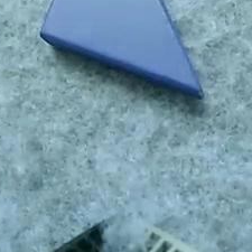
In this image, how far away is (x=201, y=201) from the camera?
0.426 ft

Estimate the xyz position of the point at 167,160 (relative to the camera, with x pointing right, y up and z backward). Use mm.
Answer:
(11, -9, -133)

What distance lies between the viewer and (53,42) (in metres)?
0.136

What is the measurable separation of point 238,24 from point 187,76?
0.073ft

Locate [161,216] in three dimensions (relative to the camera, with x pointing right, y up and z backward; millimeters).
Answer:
(9, -24, -131)

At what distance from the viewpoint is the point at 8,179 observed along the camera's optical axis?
0.142m

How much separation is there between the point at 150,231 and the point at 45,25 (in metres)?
0.061

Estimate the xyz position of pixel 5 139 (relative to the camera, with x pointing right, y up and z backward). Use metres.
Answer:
(-0.034, -0.004, -0.144)

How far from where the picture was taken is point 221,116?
132 mm

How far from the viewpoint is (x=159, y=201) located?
132 mm

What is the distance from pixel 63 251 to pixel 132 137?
38mm

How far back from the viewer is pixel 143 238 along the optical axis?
124mm

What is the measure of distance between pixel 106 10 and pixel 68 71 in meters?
0.020

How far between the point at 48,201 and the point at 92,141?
20 millimetres

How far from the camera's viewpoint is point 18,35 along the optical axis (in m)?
0.147

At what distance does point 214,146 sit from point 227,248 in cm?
2.6

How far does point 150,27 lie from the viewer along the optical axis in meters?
0.131

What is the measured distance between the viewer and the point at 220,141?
131 millimetres
